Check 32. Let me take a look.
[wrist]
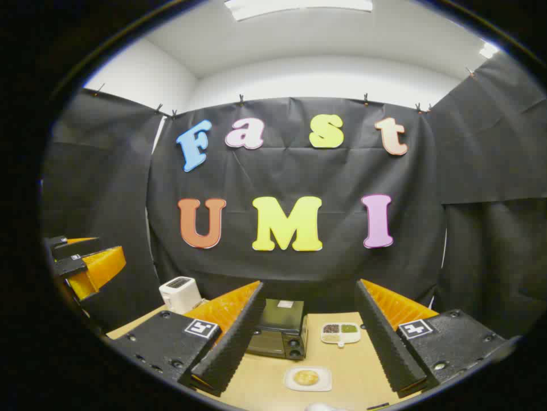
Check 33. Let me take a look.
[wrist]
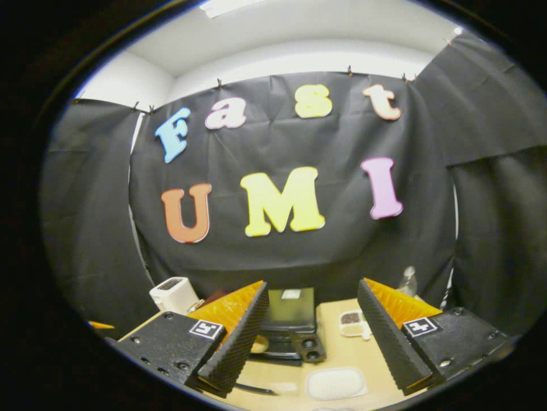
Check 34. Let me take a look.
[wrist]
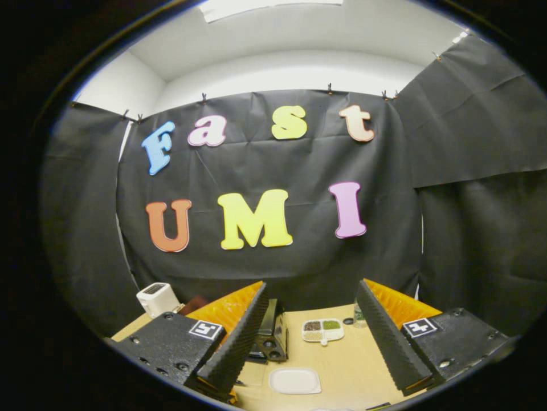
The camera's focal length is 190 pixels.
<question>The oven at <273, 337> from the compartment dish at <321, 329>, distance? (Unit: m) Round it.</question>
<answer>0.30</answer>
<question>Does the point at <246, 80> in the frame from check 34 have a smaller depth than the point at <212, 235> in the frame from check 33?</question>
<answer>no</answer>
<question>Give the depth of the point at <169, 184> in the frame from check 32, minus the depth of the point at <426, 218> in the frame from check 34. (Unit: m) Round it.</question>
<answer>0.28</answer>
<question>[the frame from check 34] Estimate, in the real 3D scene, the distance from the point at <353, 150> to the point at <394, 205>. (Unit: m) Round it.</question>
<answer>0.42</answer>
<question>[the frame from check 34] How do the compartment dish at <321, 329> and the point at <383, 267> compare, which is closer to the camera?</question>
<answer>compartment dish at <321, 329></answer>
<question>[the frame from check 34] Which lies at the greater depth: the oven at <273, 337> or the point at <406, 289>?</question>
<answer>point at <406, 289></answer>
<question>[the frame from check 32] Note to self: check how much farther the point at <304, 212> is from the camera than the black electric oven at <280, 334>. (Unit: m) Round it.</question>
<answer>0.51</answer>
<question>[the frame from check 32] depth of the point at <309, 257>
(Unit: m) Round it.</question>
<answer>0.85</answer>
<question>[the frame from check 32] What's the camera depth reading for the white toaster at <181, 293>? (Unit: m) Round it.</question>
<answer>0.67</answer>
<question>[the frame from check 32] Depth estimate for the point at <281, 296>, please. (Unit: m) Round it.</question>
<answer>0.82</answer>
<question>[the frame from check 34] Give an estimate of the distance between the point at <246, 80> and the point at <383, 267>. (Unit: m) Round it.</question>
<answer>1.69</answer>
